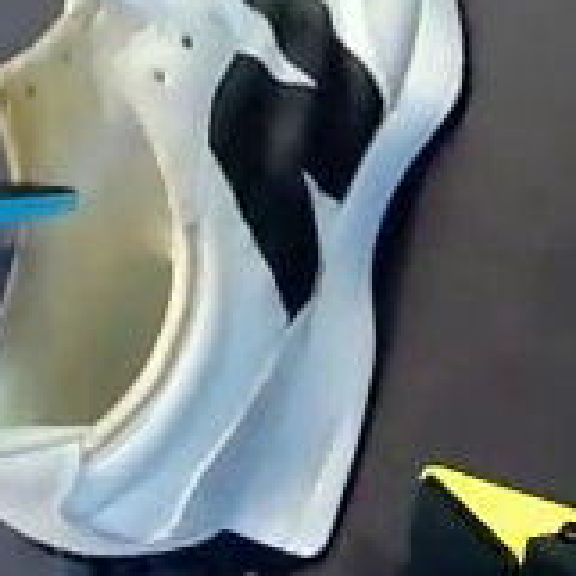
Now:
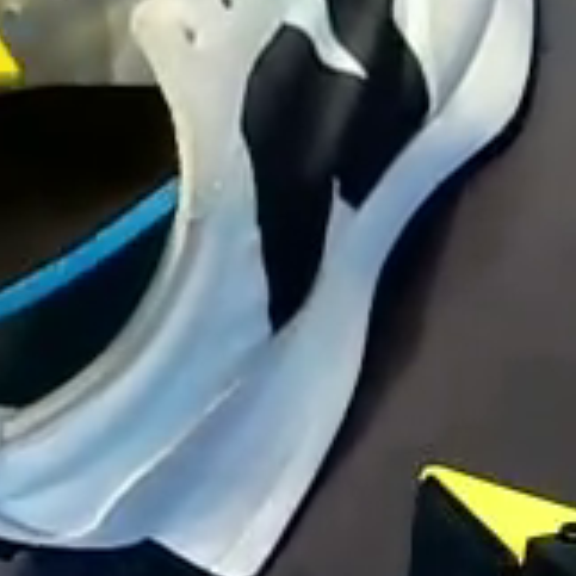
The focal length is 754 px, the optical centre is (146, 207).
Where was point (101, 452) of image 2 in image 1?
[169, 451]
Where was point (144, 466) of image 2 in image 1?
[207, 459]
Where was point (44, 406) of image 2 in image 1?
[113, 417]
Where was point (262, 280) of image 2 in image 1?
[267, 273]
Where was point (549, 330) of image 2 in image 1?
[532, 266]
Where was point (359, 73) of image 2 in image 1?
[311, 84]
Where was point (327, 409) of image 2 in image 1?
[355, 380]
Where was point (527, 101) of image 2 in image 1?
[467, 81]
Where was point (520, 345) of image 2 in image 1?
[510, 285]
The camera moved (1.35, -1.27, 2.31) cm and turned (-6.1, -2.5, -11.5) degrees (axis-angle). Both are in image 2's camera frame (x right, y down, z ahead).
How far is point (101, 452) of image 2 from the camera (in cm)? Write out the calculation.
Same point in image 1: (169, 451)
Lens distortion: too large to triangulate
Depth by eye ≈ 15.7 cm
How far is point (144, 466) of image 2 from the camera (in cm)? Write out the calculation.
Same point in image 1: (207, 459)
Lens distortion: too large to triangulate
Depth by eye ≈ 16.3 cm
